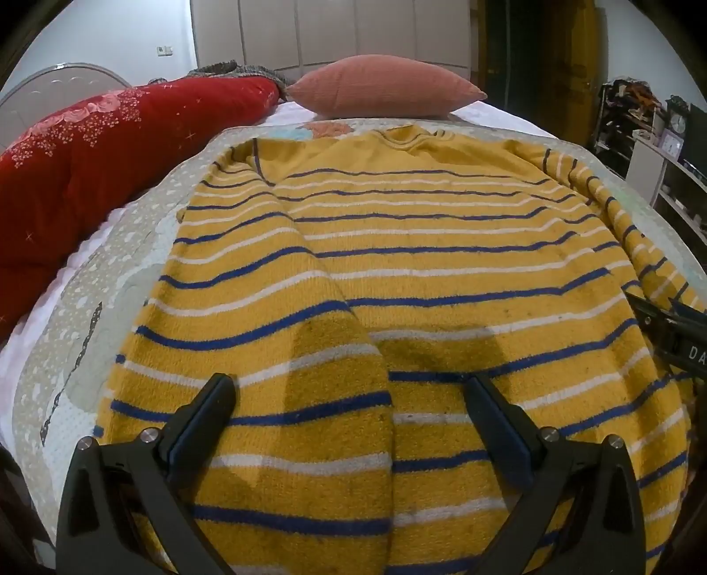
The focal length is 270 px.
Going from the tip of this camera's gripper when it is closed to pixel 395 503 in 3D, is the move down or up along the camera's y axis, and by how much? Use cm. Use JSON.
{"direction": "down", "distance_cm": 3.1}

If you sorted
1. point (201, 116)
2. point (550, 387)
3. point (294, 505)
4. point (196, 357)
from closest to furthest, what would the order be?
point (294, 505) < point (550, 387) < point (196, 357) < point (201, 116)

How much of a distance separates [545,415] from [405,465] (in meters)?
0.058

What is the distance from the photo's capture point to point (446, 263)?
0.149 m

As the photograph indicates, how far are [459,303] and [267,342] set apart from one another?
92 mm

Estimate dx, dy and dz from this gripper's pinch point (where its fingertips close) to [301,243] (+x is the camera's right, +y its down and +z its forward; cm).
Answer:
(-2.6, -6.4, 1.6)

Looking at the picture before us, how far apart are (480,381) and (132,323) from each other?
19.7 cm

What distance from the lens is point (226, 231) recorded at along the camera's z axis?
0.173m

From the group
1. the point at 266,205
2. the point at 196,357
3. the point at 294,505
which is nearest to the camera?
the point at 294,505

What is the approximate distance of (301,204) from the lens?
0.210 meters

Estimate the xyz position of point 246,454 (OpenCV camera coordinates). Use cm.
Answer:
(-3.6, 5.4, 7.8)

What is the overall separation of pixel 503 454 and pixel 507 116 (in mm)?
1022

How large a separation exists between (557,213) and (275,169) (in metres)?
0.286

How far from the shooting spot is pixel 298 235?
0.504 feet

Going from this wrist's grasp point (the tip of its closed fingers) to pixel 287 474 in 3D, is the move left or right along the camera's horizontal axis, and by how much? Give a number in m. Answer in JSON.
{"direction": "left", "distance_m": 0.019}

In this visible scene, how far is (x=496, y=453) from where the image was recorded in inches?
2.75

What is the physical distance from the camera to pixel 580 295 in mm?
115

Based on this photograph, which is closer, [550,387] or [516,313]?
[550,387]

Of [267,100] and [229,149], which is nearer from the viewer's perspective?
[229,149]

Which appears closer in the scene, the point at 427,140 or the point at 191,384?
the point at 191,384

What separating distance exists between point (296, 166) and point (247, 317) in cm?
21.4

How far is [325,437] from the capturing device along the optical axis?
79 mm

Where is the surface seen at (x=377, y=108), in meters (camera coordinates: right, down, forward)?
(0.059, -0.398, 0.473)

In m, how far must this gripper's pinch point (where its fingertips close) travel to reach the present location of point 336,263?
0.059

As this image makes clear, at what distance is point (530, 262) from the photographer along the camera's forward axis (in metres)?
0.143

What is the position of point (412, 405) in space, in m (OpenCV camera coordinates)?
(0.023, 0.040, 0.094)

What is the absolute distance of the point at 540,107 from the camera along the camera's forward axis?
5.754ft
